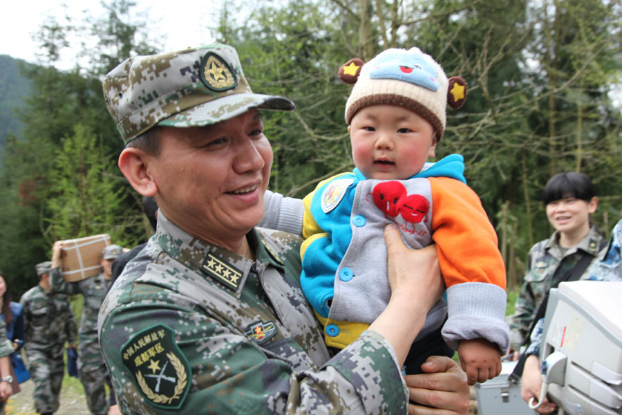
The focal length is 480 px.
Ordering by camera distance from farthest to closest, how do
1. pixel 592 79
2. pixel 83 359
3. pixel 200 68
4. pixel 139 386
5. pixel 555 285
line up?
pixel 592 79, pixel 83 359, pixel 555 285, pixel 200 68, pixel 139 386

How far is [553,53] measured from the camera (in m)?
12.1

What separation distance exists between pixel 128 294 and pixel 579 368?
6.63 feet

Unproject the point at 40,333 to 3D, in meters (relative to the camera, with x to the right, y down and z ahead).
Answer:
(-3.17, 1.47, 5.58)

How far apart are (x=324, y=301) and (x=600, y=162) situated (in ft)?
34.5

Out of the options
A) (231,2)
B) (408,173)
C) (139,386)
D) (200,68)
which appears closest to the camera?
(139,386)

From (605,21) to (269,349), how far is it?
36.6 feet

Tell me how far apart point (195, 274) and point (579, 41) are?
11505 mm

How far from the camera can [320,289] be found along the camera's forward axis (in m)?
1.54

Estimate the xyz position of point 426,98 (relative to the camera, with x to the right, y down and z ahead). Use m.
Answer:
(0.40, -0.37, 1.64)

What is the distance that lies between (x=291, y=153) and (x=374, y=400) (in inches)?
392

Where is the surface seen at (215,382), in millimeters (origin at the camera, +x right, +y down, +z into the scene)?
(-216, 396, 1078)

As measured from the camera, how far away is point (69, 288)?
5.66 m

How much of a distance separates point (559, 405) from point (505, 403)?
31.1 inches

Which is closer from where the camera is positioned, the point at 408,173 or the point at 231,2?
the point at 408,173

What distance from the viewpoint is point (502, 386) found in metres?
3.15

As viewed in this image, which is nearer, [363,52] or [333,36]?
[363,52]

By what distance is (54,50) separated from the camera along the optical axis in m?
18.2

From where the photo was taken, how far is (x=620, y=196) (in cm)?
1073

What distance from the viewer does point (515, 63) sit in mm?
13258

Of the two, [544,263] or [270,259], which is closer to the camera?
[270,259]

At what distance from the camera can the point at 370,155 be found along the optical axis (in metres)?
1.70

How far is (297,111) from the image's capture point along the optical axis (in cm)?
750
